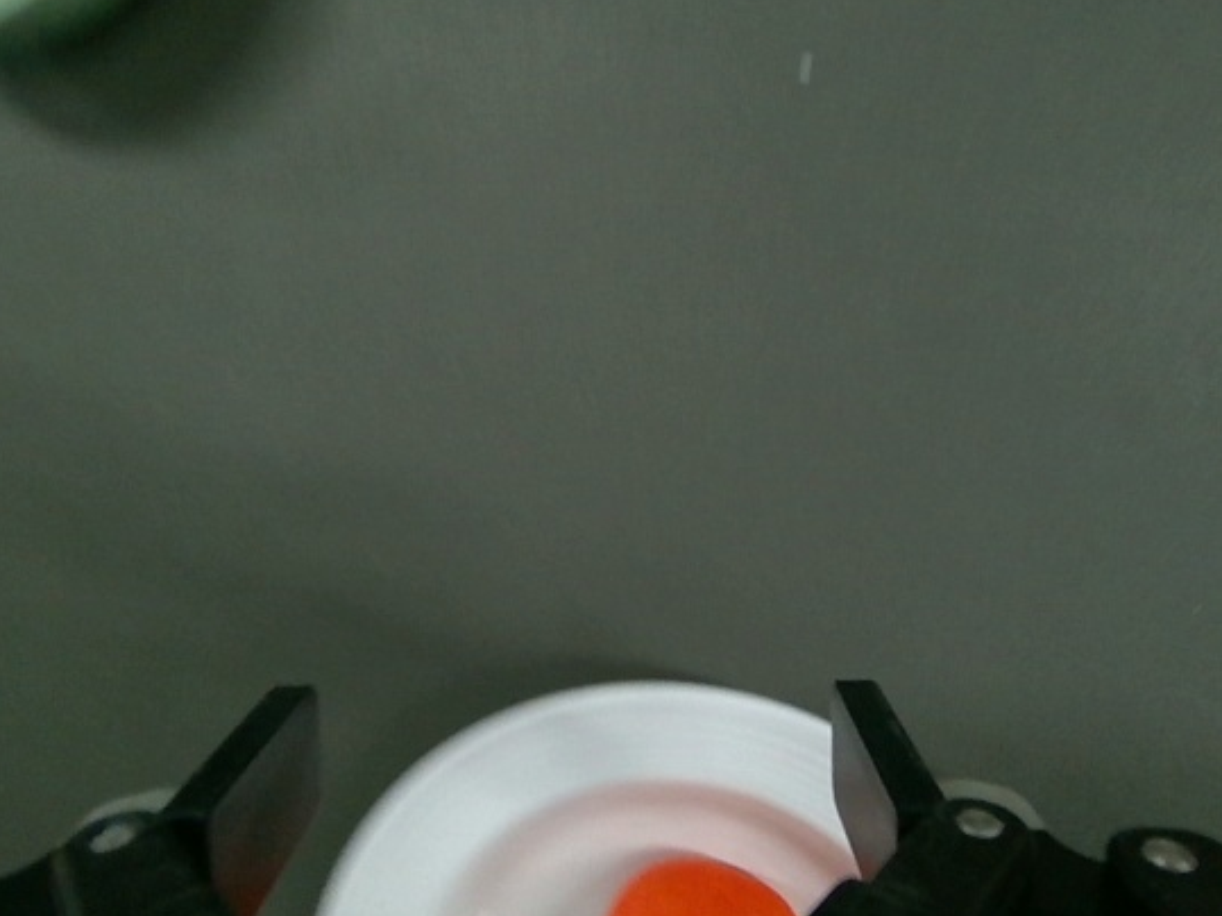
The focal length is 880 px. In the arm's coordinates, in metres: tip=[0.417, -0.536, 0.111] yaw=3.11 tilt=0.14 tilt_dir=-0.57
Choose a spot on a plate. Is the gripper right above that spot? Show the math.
Plate: pixel (508, 840)
Going straight down, the gripper lands at: (647, 597)
Offset right in the picture ≈ -0.041 m
Offset up in the picture ≈ -0.068 m
Picture right, in the arm's axes = (cos(yaw), sin(yaw)) = (cos(3.11), sin(3.11)) = (-1.000, 0.032)
Picture up, in the arm's axes = (-sin(yaw), cos(yaw)) = (-0.032, -1.000)
Move = offset right × picture right + offset up × picture up = -0.041 × (-1.000, 0.032) + (-0.068) × (-0.032, -1.000) = (0.043, 0.067) m
Goal = tip + move = (0.417, -0.536) + (0.043, 0.067) = (0.460, -0.469) m
Length of the move = √(0.043² + 0.067²) = 0.080 m
Lined up (within 0.02 m)? 0.080 ≥ 0.02, so no
